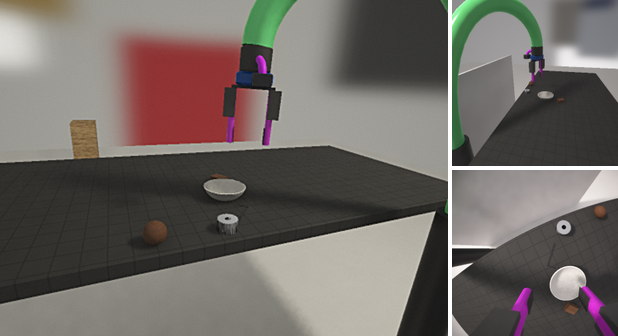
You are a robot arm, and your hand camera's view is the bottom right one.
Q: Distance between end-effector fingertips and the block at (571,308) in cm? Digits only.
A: 18.4
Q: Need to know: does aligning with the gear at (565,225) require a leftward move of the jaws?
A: No
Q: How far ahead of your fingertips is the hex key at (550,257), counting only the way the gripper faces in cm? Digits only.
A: 14.0
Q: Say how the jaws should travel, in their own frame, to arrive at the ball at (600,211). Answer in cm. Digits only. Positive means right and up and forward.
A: (+13.7, +16.7, +11.4)
